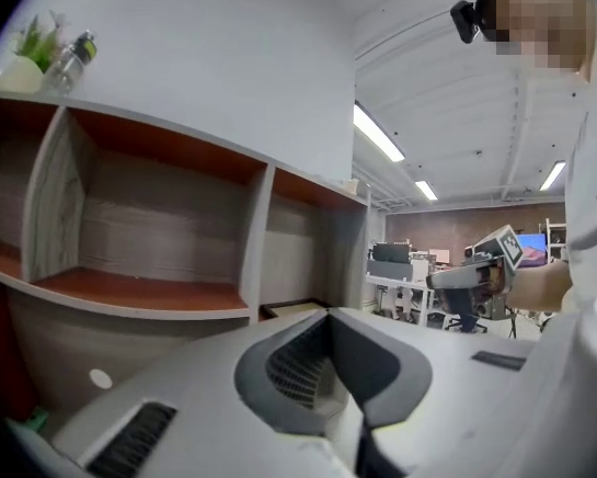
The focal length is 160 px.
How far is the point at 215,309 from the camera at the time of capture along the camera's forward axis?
0.184m

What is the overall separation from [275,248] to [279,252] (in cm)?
1.6

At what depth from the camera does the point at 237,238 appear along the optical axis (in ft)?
1.013

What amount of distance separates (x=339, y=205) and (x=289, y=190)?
0.135m

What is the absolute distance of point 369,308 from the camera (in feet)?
8.178

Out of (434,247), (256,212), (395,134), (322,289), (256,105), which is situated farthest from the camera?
(434,247)

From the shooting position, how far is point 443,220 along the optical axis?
3739mm

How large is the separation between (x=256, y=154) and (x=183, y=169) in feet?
0.502

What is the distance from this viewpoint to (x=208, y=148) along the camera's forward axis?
0.629 feet

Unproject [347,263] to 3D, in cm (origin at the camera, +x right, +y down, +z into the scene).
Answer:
(12.1, 6.2, 39.5)

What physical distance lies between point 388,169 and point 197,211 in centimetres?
346.4

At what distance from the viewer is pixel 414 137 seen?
1.843 meters

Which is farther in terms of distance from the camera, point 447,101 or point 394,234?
point 394,234

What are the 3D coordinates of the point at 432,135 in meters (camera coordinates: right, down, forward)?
(1.908, -1.492, 1.670)

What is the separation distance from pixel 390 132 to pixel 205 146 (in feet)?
8.668

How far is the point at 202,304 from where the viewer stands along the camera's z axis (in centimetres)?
19.1

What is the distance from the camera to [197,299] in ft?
0.657

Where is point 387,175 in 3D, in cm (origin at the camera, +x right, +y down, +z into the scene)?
(188.9, -134.9, 308.0)

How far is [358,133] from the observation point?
2.001m

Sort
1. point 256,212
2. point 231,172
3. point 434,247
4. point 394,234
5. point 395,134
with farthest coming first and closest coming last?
point 394,234
point 434,247
point 395,134
point 231,172
point 256,212

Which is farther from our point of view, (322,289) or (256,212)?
(322,289)

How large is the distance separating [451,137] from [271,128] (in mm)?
2830

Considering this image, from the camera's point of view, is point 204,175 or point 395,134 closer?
point 204,175
